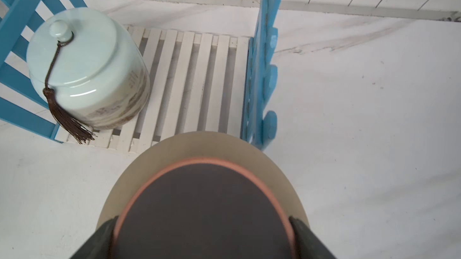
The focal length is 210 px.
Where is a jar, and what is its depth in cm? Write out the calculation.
Location: (98, 79)
Opposite edges: (64, 109), (118, 23)
Size in the image = sqrt((118 - 64)^2 + (109 - 23)^2) = 102 px
Actual size ≈ 10.8 cm
Distance from the camera = focal length * actual size / size in the image = 210 * 10.8 / 102 = 22.2 cm
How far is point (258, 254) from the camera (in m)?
0.076
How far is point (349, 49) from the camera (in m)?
0.374
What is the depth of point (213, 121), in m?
0.325
